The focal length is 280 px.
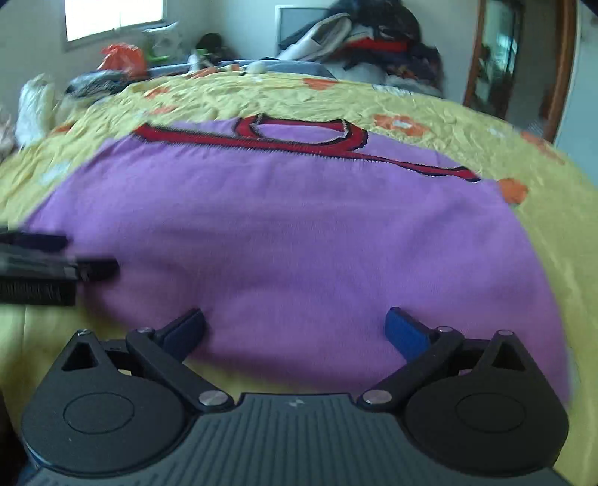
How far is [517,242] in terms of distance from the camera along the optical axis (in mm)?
167

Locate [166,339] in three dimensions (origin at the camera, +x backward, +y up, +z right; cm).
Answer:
(-8.9, -3.2, -4.7)

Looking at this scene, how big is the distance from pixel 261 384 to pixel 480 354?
0.297 feet

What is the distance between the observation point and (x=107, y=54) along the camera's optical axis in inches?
39.91

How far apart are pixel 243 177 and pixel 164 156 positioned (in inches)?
4.57

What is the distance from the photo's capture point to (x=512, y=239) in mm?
172

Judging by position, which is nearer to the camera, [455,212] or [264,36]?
[455,212]

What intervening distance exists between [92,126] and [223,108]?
0.285 metres

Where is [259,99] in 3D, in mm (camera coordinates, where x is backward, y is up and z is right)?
(-461, 280, -70)

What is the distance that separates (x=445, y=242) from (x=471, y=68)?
2426mm

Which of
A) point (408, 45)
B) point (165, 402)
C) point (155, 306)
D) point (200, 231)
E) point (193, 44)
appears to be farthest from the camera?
point (193, 44)

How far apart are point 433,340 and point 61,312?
213 millimetres

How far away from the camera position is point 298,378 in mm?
117

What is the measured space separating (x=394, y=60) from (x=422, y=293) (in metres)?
2.015

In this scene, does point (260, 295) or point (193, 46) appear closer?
point (260, 295)

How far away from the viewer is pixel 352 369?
0.117 metres

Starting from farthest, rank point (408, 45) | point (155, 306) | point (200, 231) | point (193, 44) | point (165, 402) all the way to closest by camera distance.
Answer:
point (193, 44) → point (408, 45) → point (200, 231) → point (155, 306) → point (165, 402)

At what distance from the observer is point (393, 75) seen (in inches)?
62.90

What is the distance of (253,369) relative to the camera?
0.119 meters

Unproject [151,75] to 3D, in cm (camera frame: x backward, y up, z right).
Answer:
(-114.7, 95.3, -79.3)

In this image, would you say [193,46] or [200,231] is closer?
[200,231]

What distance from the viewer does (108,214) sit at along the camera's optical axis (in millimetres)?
203

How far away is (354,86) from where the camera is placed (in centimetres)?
59.4
